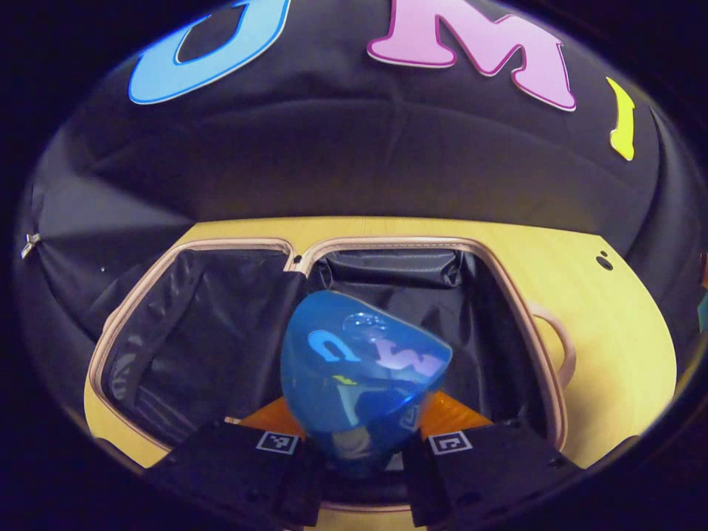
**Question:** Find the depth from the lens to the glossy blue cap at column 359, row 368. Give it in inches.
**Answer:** It's roughly 3.5 in from the lens.

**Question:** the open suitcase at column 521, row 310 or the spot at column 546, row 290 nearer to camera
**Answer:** It looks like the open suitcase at column 521, row 310 is nearer.

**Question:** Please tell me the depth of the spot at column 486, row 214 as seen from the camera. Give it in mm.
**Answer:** Close to 410 mm.

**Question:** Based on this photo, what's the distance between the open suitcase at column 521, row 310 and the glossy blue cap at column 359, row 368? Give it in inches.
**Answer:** Roughly 7.1 in in a straight line.

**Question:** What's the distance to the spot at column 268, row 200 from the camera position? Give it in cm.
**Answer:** Around 41.9 cm.

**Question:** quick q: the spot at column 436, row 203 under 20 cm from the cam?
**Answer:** Nope

